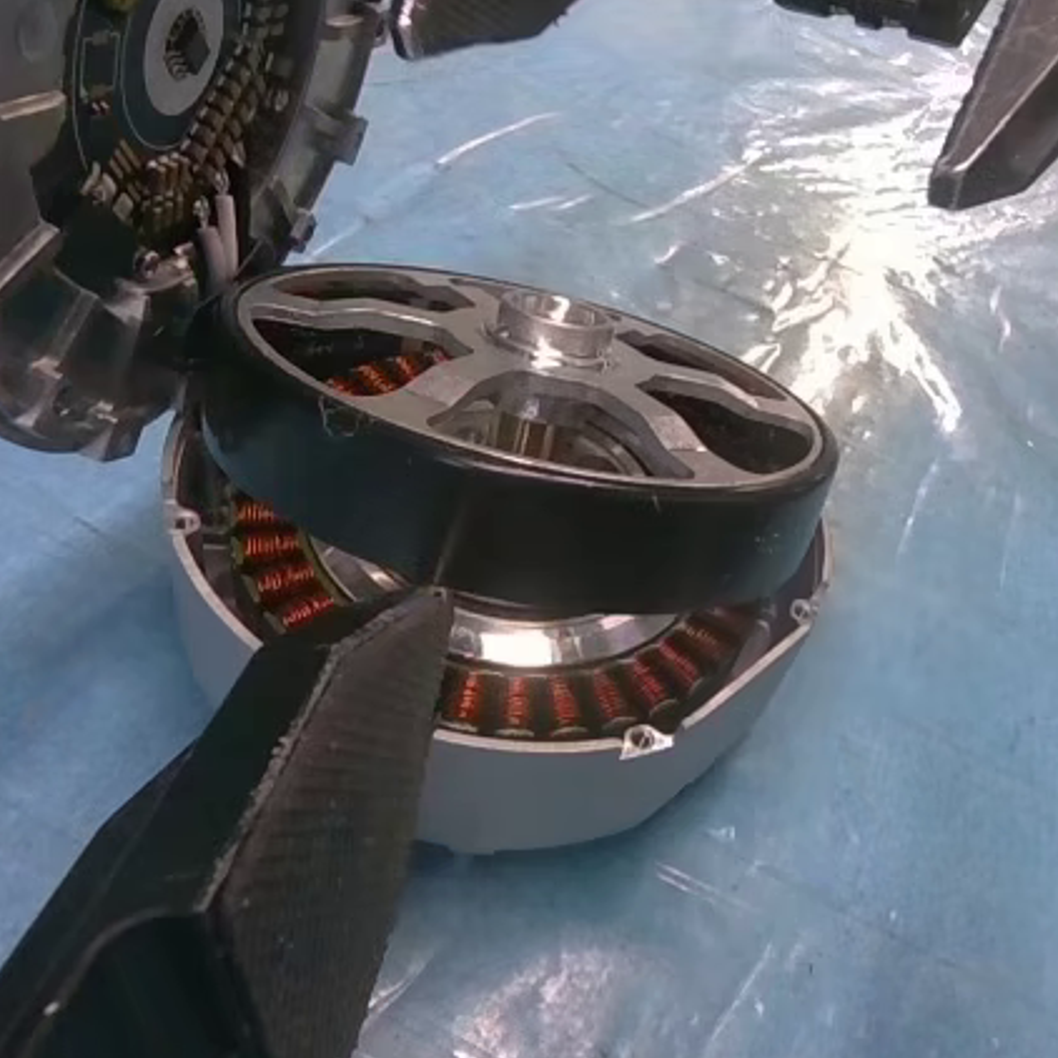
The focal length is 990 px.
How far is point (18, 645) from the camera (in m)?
0.133
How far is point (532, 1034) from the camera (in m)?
0.113
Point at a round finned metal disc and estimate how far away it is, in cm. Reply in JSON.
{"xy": [500, 510], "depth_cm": 9.8}
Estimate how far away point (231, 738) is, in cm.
6.7
